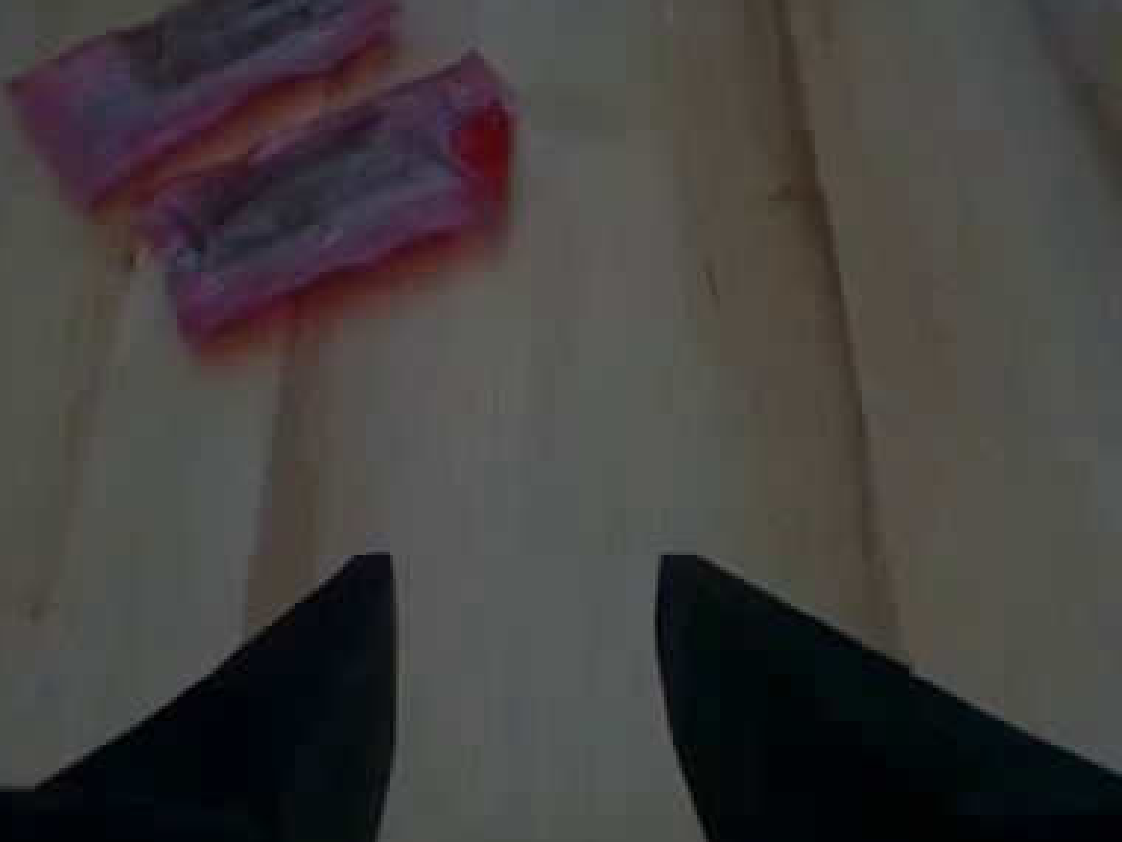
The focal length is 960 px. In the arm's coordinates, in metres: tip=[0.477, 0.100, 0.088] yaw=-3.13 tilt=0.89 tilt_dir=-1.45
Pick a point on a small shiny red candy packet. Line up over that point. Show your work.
Small shiny red candy packet: at (125, 98)
Where the gripper would land: (559, 762)
Error right in the picture ≈ -0.118 m
Error up in the picture ≈ 0.190 m
Picture right, in the arm's axes = (cos(yaw), sin(yaw)) = (cos(-3.13), sin(-3.13)) = (-1.000, -0.012)
Picture up, in the arm's axes = (-sin(yaw), cos(yaw)) = (0.012, -1.000)
Move = error right × picture right + error up × picture up = -0.118 × (-1.000, -0.012) + 0.190 × (0.012, -1.000) = (0.120, -0.189) m
Goal = tip + move = (0.477, 0.100) + (0.120, -0.189) = (0.597, -0.089) m
Distance to move = √(0.120² + (-0.189)²) = 0.224 m
Lined up before moving (within 0.02 m)? 0.224 ≥ 0.02, so no
